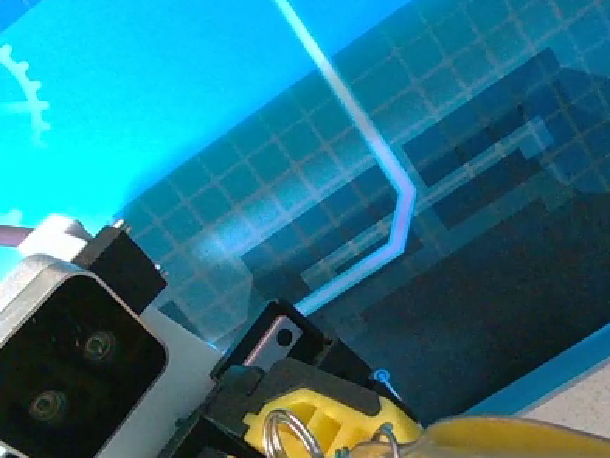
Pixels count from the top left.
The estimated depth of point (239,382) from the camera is 7 inches.
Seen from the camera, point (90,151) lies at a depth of 25 inches.
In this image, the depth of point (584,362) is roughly 25 inches.
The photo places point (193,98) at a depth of 24 inches.
